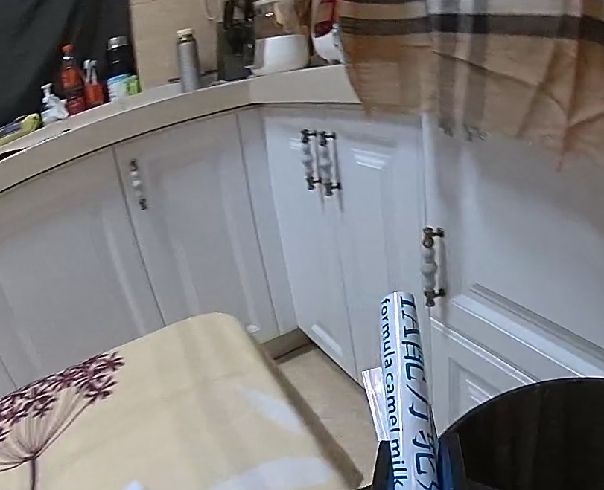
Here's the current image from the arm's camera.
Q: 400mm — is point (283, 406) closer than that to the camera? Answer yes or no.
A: Yes.
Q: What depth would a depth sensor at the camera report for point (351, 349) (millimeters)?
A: I'd estimate 1008mm.
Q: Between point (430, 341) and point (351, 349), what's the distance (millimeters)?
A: 340mm
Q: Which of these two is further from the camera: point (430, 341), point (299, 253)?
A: It would be point (299, 253).
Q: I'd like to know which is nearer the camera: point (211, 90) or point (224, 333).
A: That's point (224, 333).
